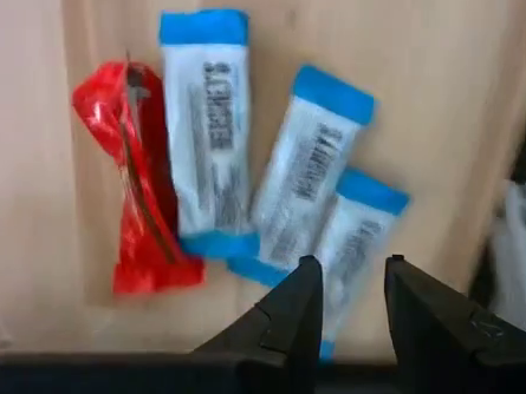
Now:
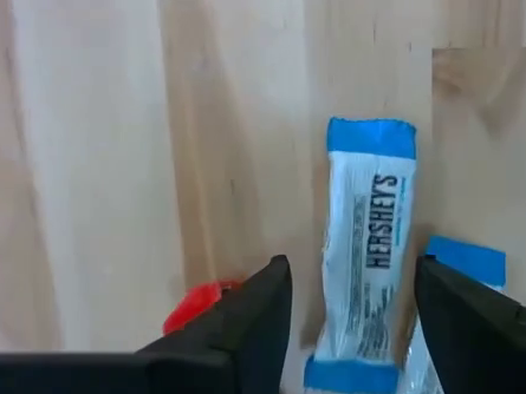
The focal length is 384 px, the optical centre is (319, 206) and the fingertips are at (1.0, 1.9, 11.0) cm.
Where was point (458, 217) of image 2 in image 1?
[333, 54]
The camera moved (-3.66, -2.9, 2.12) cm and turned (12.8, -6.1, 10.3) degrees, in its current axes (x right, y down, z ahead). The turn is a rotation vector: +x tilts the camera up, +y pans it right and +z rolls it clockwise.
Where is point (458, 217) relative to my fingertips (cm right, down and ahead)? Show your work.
In image 1: (333, 54)
Lens distortion: small
With the camera's turn undone = (333, 54) rotated by (-12.8, 6.1, -10.3) degrees = (354, 142)
Disparity in x = 354 - 458 = -104 px
Pixels from centre = 354 - 319 = 35 px
Depth = (focal length * move right - pixels from centre * move ahead) / disparity = (384 * (-3.66) - 35 * 2.12) / (-104) = (-1405.44 - 74.2) / (-104) = -1479.64 / (-104) = 14.2 cm
Right of the camera = (x - centre x) * depth / focal length = (458 - 319) * 14.2 / 384 = 5.1 cm
Down from the camera = (y - centre y) * depth / focal length = (217 - 206) * 14.2 / 384 = 0.4 cm
From the fingertips = (right, down, depth) - fingertips = (5.1, 0.4, 14.2) - (1.0, 1.9, 11.0) = (4.1, -1.5, 3.2) cm
Between the fingers? no
